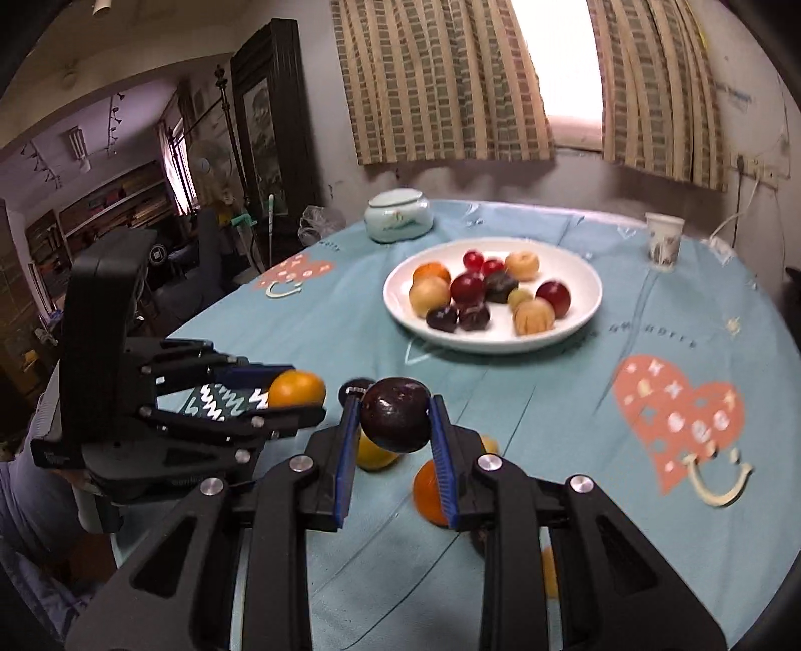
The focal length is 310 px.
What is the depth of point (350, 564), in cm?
14.3
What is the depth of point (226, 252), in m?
2.76
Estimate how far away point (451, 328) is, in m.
0.30
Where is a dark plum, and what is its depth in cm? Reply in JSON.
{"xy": [396, 413], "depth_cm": 11.0}
